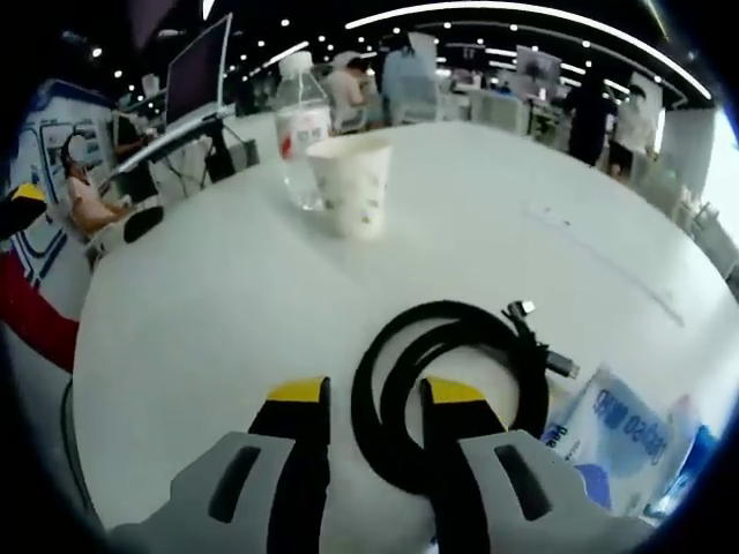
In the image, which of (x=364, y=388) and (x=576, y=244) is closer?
(x=364, y=388)

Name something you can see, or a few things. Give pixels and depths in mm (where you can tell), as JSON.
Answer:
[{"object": "white table", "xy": [186, 312], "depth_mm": 159}, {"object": "blue packet", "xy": [612, 433]}, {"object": "monitor", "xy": [196, 64]}, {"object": "paper cup", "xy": [350, 184], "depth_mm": 177}, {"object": "coiled black cable", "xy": [443, 316]}, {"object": "clear bottle", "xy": [304, 133]}]

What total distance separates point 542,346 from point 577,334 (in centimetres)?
5.7

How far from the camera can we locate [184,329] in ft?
0.48

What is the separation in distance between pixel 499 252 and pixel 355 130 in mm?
2524

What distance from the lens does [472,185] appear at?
301 millimetres

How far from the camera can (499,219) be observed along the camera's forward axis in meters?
0.24

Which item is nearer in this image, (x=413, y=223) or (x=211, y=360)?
(x=211, y=360)

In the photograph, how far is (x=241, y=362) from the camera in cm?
13.0

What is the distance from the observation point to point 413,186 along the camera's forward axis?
29.6 cm

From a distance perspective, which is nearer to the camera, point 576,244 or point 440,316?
point 440,316

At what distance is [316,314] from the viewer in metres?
0.16

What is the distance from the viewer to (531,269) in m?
0.18

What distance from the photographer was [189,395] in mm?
109

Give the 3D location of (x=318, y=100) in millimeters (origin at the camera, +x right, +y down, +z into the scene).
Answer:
(-54, -166, 191)

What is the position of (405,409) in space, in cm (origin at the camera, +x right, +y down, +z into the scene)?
(1.6, 7.0, 11.0)

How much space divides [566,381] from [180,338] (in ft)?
0.89

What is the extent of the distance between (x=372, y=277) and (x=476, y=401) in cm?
11.9
